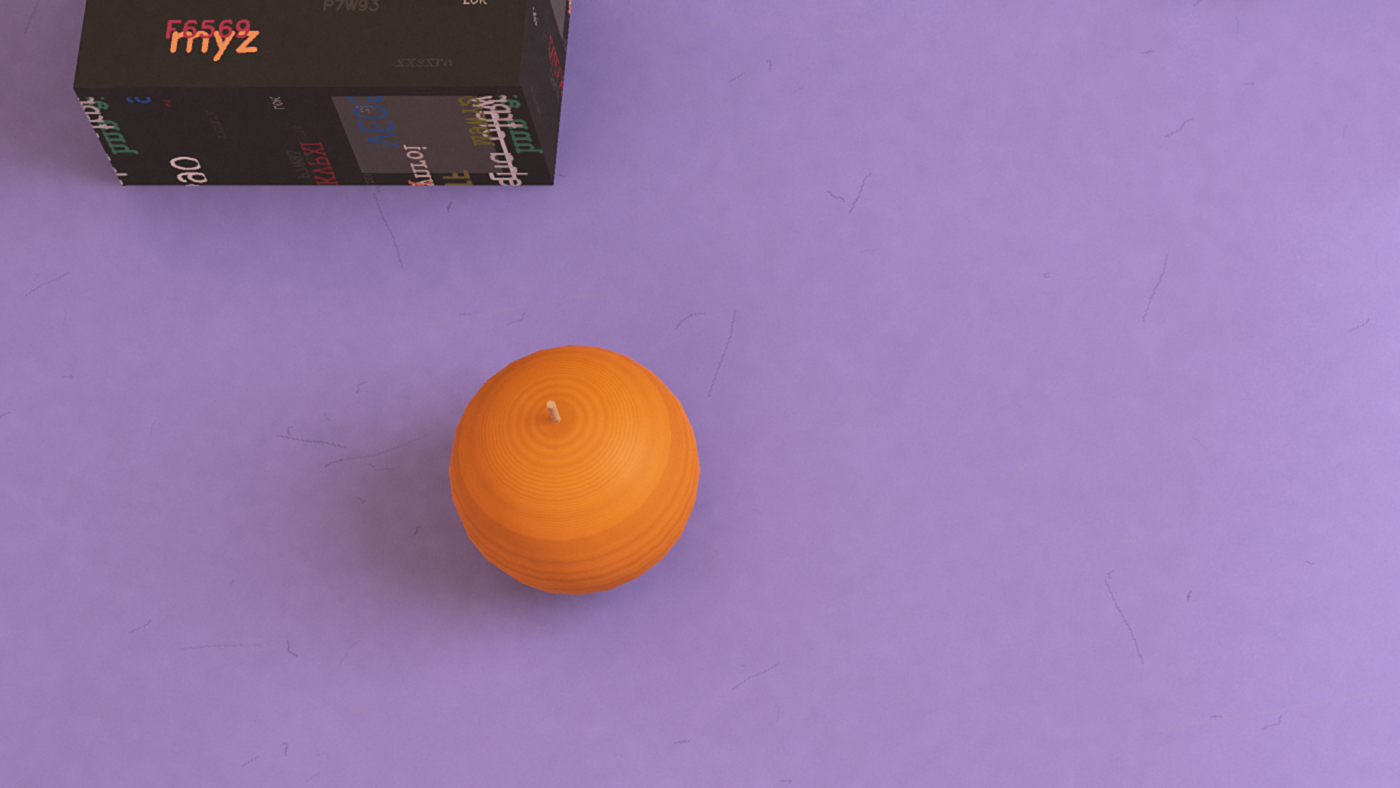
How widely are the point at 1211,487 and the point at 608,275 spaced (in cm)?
20.4

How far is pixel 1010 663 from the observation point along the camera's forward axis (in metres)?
1.330

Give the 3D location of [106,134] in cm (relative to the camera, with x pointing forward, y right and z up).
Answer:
(141.3, -18.9, 8.3)

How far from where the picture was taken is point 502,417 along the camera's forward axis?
4.310 feet

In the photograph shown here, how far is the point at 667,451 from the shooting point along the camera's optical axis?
51.77 inches

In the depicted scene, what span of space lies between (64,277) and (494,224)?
0.141 meters

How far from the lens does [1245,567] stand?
1.334m

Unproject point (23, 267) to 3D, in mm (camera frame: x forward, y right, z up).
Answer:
(1436, -219, 41)

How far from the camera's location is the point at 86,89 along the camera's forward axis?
4.554 ft

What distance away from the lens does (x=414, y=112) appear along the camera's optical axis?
1387 millimetres

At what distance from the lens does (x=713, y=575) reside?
4.447 ft

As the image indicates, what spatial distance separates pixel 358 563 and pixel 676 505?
0.113m

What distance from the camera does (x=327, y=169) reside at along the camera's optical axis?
142.4 centimetres

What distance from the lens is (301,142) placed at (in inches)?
55.48

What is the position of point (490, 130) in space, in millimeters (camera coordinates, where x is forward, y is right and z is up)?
(1394, -66, 83)

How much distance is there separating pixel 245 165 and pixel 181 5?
0.060 metres

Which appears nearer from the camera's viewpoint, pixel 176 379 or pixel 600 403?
pixel 600 403

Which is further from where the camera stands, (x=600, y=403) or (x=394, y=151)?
(x=394, y=151)

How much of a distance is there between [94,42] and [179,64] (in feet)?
0.097

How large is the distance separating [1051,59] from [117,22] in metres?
0.297
